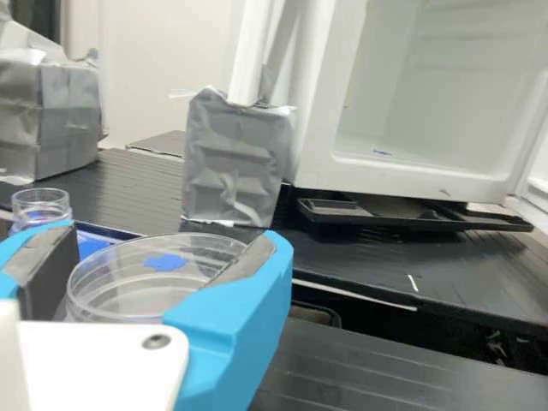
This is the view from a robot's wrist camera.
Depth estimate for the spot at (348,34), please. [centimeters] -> 33.3 centimeters
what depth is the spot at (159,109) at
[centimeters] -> 118.8 centimeters
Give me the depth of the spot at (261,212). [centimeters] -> 36.2 centimeters
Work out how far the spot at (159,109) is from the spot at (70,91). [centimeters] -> 83.1 centimeters
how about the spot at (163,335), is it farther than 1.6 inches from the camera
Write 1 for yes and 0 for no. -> 1
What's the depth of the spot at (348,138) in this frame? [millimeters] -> 566 millimeters
